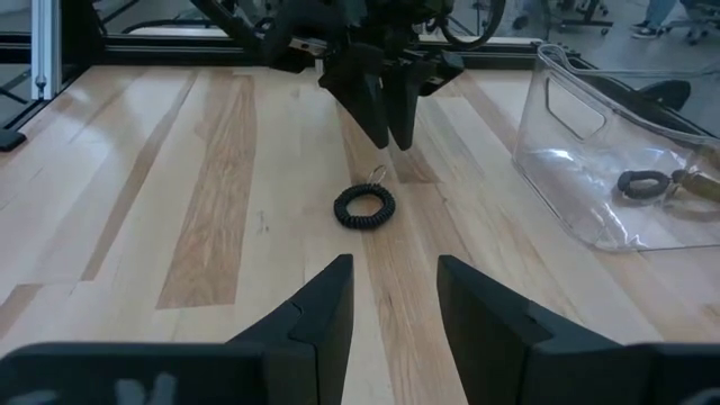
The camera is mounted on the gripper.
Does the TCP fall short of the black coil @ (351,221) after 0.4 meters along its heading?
no
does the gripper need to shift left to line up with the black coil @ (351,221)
yes
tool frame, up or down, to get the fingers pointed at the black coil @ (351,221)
down
